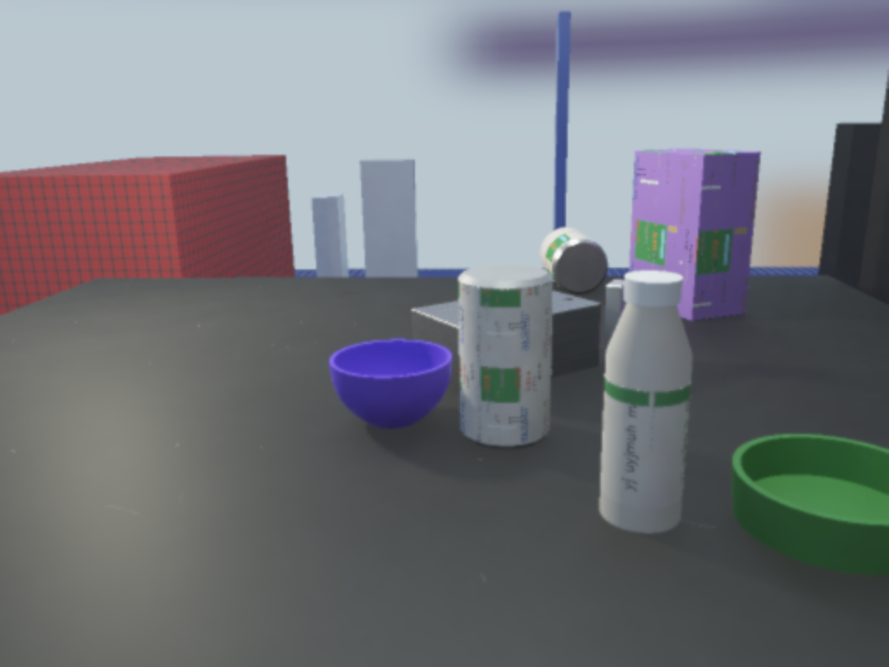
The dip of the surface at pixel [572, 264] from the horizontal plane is 90°.
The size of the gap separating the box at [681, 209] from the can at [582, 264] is 3cm.
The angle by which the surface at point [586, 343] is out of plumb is 0°.
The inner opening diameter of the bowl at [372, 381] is 9cm.
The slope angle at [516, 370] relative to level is 90°.
